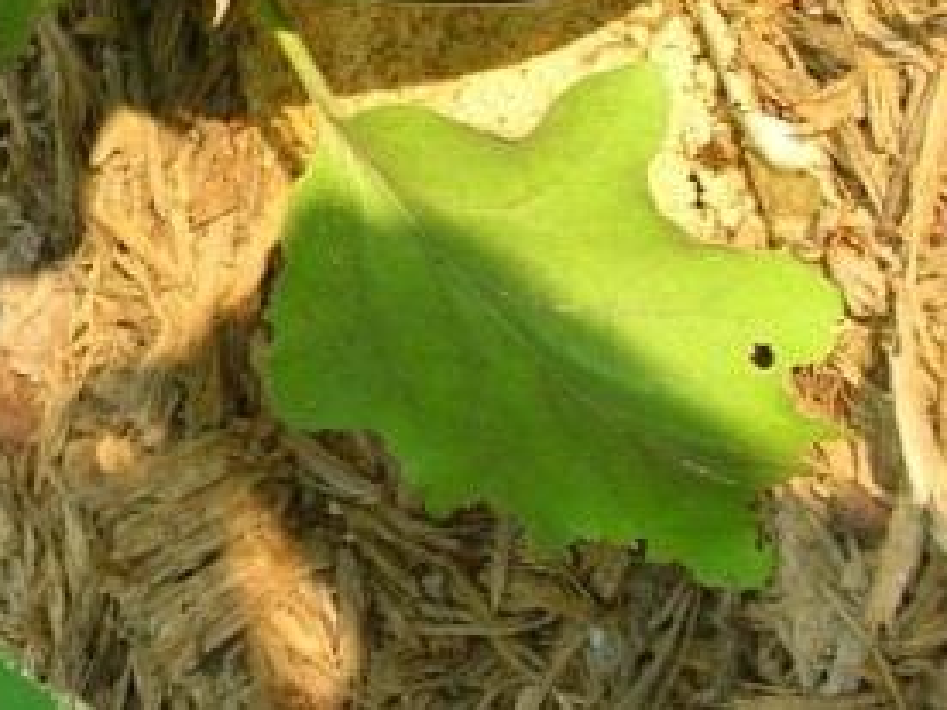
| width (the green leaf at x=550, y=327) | 10.0 centimetres |
